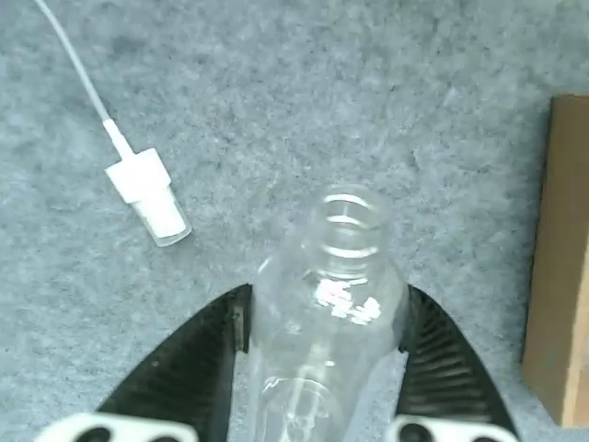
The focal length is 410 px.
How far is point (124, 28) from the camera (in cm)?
17.2
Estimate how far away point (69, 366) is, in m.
0.24
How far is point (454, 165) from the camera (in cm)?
19.1
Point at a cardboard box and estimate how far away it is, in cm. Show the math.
Pixel: (555, 367)
Edge pixels: (555, 98), (555, 422)
Apparent span = 422 − 98 = 324 px
Real span ≈ 15.1 cm
Depth = focal length × real span ÷ apparent span = 410 × 15.1 ÷ 324 = 19.1 cm
